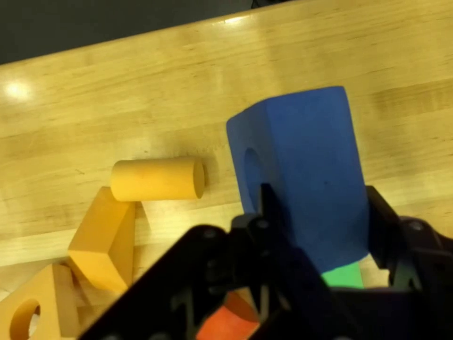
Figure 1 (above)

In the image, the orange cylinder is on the left.
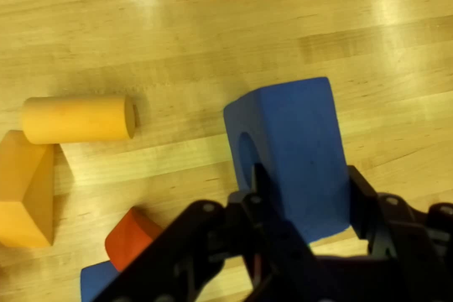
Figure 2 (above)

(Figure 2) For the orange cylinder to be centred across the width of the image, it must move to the right.
